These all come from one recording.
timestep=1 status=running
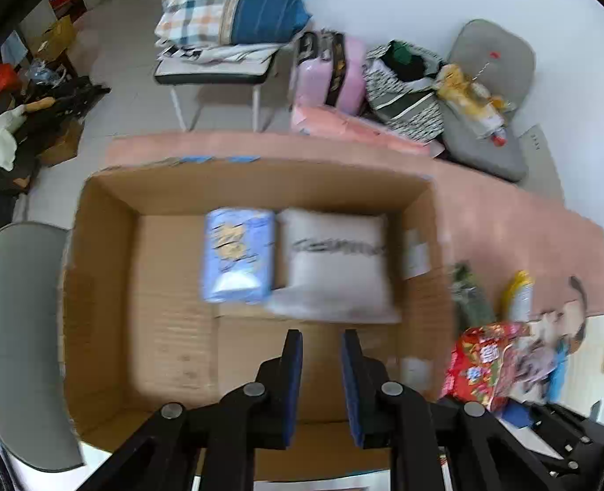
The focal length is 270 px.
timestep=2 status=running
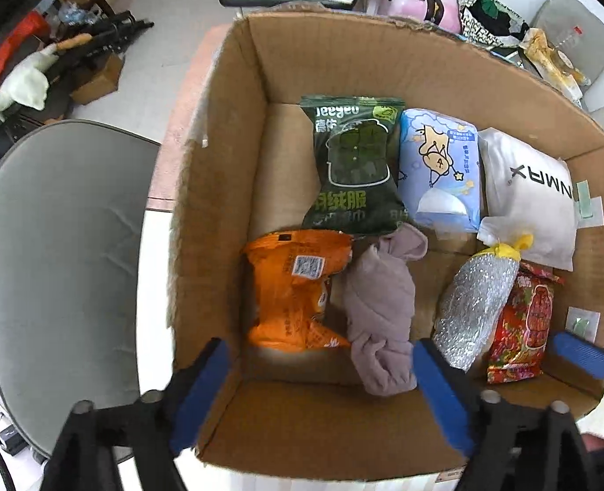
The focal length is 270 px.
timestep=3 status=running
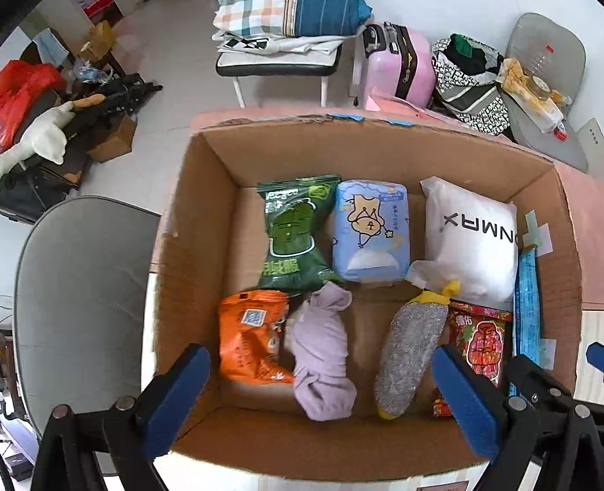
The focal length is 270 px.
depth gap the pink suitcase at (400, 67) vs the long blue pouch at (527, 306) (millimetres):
477
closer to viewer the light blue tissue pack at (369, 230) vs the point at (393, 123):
point at (393, 123)
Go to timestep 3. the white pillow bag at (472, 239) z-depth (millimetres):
203
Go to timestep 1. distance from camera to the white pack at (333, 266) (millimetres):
244
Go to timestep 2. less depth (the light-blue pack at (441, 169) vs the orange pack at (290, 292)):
orange pack
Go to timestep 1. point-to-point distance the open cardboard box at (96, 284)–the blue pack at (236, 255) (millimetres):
158
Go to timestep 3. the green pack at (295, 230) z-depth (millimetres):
230
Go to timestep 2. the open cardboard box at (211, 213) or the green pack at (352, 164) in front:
open cardboard box
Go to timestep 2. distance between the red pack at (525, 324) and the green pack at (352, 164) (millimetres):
192
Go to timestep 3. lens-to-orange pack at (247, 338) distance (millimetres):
207
